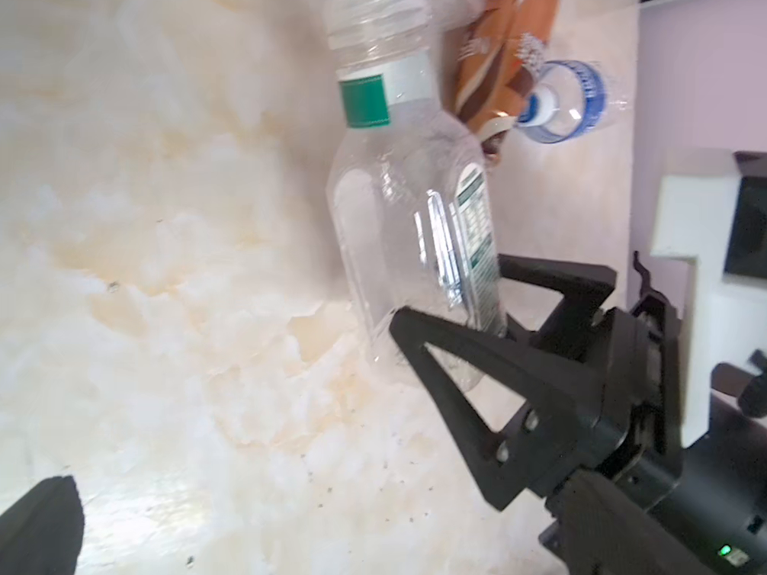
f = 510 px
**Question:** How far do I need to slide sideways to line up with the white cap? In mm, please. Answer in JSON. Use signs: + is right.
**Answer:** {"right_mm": 27}

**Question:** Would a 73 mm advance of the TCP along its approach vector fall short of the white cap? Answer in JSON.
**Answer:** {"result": true}

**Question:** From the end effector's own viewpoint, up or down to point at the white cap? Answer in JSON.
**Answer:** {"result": "up"}

